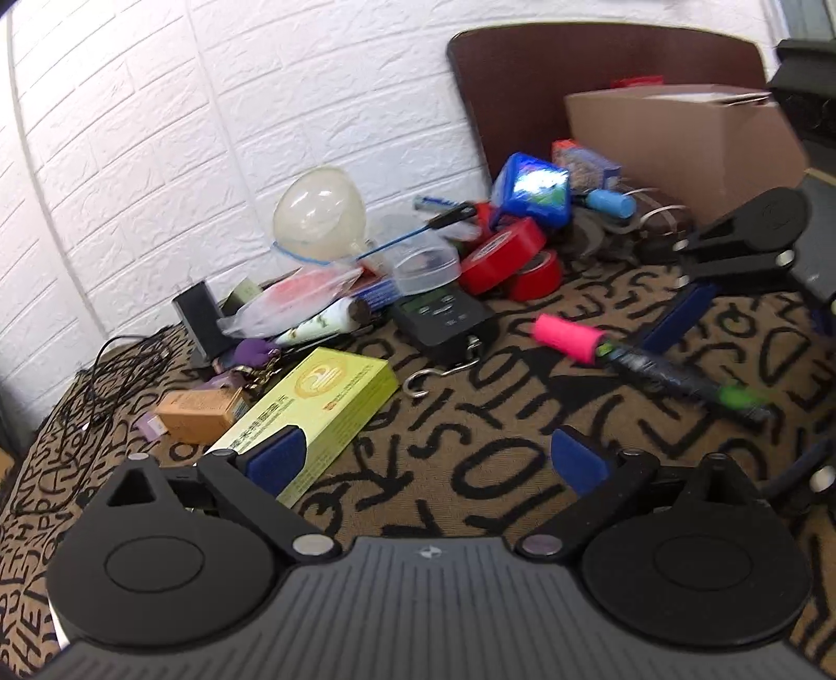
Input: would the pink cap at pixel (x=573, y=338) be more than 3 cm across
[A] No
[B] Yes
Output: [A]
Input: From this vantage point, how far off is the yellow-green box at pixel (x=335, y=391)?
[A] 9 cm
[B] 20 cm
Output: [B]
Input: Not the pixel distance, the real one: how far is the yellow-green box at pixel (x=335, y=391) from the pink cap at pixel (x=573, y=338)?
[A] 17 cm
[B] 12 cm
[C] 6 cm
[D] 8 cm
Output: [B]
